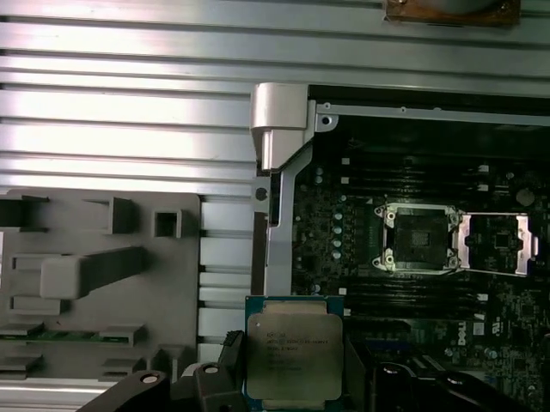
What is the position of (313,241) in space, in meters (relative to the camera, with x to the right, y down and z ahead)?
(0.042, 0.033, 0.367)

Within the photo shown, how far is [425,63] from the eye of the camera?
1.305 feet

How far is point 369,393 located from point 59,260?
8.90 inches

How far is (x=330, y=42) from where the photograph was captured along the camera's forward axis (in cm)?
39.6

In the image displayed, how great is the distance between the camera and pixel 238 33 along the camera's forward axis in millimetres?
394

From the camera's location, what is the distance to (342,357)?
5.93 inches

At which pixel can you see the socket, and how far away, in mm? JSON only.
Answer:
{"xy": [420, 241], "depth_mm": 366}

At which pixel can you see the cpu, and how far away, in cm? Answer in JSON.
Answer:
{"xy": [294, 351], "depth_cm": 15.0}

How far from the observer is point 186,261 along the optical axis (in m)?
0.38

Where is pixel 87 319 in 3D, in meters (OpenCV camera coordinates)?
(-0.207, 0.121, 0.374)

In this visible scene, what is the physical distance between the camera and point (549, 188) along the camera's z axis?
1.220 ft

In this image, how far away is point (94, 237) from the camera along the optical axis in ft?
1.24

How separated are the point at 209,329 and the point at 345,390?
0.26 m

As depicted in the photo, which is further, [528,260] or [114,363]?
[114,363]

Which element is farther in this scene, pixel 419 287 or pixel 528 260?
pixel 419 287

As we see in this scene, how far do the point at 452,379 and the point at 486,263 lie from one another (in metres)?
0.32

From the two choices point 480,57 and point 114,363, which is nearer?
point 114,363

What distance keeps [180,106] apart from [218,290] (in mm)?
215

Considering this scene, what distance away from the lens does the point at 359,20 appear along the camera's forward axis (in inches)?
15.66
